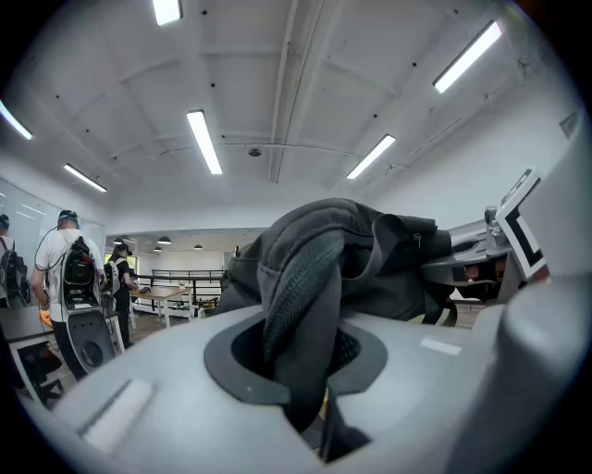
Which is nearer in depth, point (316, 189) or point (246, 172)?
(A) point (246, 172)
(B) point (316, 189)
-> A
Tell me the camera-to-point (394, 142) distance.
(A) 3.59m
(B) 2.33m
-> B
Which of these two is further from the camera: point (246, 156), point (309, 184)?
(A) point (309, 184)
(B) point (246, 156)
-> A
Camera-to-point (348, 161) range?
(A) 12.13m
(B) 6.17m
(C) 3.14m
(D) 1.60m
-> C
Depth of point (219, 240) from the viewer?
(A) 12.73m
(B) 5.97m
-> B
